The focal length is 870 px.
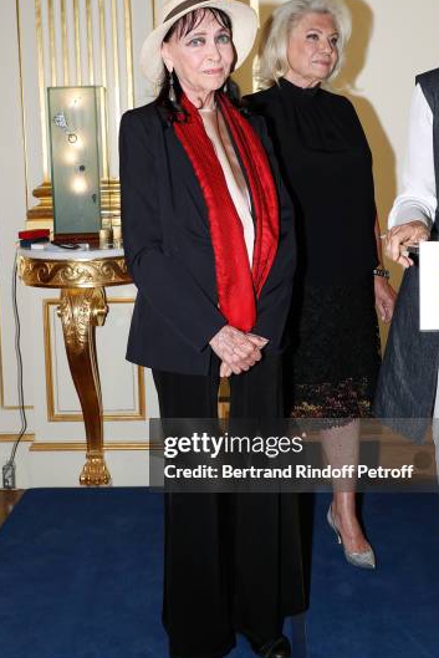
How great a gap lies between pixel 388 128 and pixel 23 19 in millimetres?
1552

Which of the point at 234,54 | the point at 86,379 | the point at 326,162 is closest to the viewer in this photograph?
the point at 234,54

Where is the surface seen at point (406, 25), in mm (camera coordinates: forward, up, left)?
(3592, 1247, -767)

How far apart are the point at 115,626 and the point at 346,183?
1404 mm

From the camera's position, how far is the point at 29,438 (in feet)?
11.5

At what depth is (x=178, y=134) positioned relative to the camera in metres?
1.94

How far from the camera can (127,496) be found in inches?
133

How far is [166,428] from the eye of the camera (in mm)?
2020

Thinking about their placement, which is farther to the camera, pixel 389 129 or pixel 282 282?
pixel 389 129

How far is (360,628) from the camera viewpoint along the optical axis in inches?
92.0

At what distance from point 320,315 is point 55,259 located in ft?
3.18

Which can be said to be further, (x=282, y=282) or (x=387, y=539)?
(x=387, y=539)

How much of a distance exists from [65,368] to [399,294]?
182 centimetres

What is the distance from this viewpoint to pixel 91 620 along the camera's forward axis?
240 cm

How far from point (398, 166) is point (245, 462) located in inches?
80.3

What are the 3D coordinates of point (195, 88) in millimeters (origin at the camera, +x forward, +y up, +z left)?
(1986, 547, 54)

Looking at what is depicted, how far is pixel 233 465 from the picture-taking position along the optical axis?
6.86 feet

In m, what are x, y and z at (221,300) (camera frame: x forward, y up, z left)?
(1.95, 0.06, -0.01)

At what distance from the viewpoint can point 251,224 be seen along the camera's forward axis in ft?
6.55

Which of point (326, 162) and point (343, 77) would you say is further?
point (343, 77)

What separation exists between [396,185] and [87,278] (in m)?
1.51

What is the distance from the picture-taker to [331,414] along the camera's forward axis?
262cm

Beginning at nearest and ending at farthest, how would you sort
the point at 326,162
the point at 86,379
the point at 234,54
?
1. the point at 234,54
2. the point at 326,162
3. the point at 86,379
